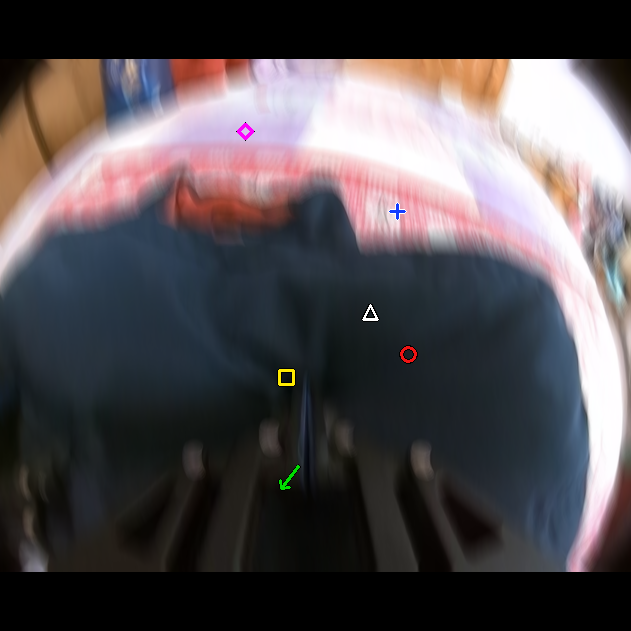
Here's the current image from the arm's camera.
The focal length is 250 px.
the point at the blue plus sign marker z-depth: 26cm
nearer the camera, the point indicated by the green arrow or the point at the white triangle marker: The point indicated by the green arrow
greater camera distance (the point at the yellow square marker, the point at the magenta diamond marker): The point at the magenta diamond marker
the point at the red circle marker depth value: 13cm
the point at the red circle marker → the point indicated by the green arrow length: 9cm
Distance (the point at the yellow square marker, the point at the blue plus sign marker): 24cm
